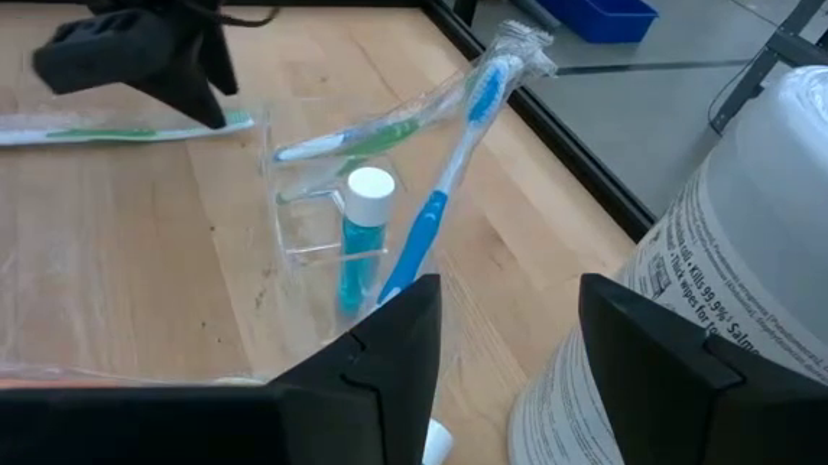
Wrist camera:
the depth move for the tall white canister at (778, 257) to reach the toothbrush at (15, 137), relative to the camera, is farther
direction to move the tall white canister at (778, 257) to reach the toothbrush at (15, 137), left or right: left
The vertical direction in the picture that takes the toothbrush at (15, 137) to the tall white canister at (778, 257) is down.
